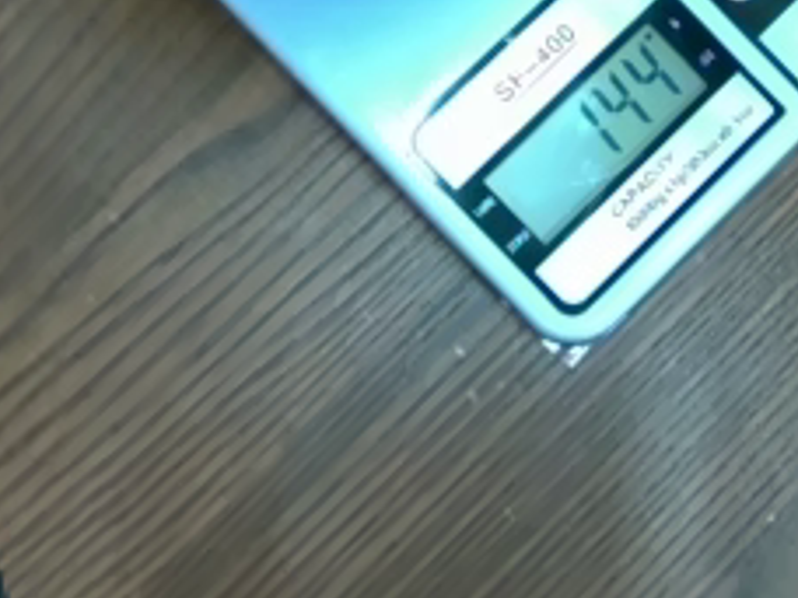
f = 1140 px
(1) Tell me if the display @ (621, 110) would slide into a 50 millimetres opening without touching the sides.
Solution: yes
